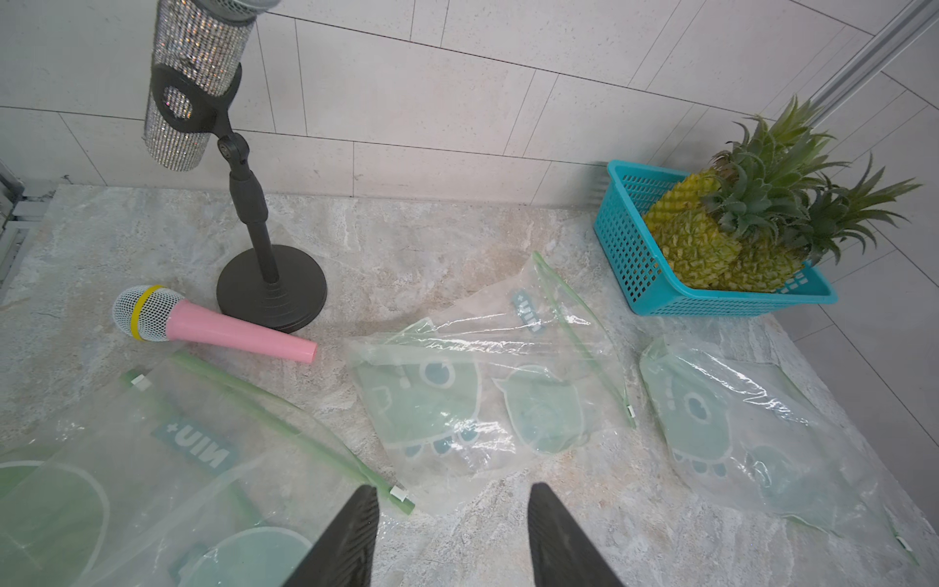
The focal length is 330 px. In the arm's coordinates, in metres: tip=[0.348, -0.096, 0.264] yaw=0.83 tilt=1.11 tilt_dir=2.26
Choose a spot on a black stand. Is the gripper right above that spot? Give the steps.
Black stand: pixel (272, 292)
Where the gripper would land: (383, 536)
Offset right in the picture ≈ -0.149 m
Offset up in the picture ≈ 0.208 m
Picture right, in the arm's axes = (cos(yaw), sin(yaw)) = (cos(0.83), sin(0.83)) = (0.675, 0.738)
Picture up, in the arm's axes = (-sin(yaw), cos(yaw)) = (-0.738, 0.675)
Move = offset right × picture right + offset up × picture up = -0.149 × (0.675, 0.738) + 0.208 × (-0.738, 0.675) = (-0.254, 0.030) m
Goal = tip + move = (0.348, -0.096) + (-0.254, 0.030) = (0.094, -0.066) m
Length of the move = √((-0.254)² + 0.030²) = 0.256 m
Lined up (within 0.02 m)? 0.256 ≥ 0.02, so no
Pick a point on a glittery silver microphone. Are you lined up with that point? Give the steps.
Glittery silver microphone: pixel (209, 41)
Where the gripper would land: (383, 536)
Offset right in the picture ≈ -0.140 m
Offset up in the picture ≈ 0.202 m
Picture right, in the arm's axes = (cos(yaw), sin(yaw)) = (cos(0.83), sin(0.83)) = (0.675, 0.738)
Picture up, in the arm's axes = (-sin(yaw), cos(yaw)) = (-0.738, 0.675)
Move = offset right × picture right + offset up × picture up = -0.140 × (0.675, 0.738) + 0.202 × (-0.738, 0.675) = (-0.244, 0.033) m
Goal = tip + move = (0.348, -0.096) + (-0.244, 0.033) = (0.104, -0.063) m
Length of the move = √((-0.244)² + 0.033²) = 0.246 m
Lined up (within 0.02 m)? 0.246 ≥ 0.02, so no
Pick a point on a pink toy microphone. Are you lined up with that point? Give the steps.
Pink toy microphone: pixel (218, 330)
Where the gripper would land: (383, 536)
Offset right in the picture ≈ -0.177 m
Offset up in the picture ≈ 0.152 m
Picture right, in the arm's axes = (cos(yaw), sin(yaw)) = (cos(0.83), sin(0.83)) = (0.675, 0.738)
Picture up, in the arm's axes = (-sin(yaw), cos(yaw)) = (-0.738, 0.675)
Move = offset right × picture right + offset up × picture up = -0.177 × (0.675, 0.738) + 0.152 × (-0.738, 0.675) = (-0.232, -0.028) m
Goal = tip + move = (0.348, -0.096) + (-0.232, -0.028) = (0.116, -0.124) m
Length of the move = √((-0.232)² + (-0.028)²) = 0.234 m
Lined up (within 0.02 m)? 0.234 ≥ 0.02, so no
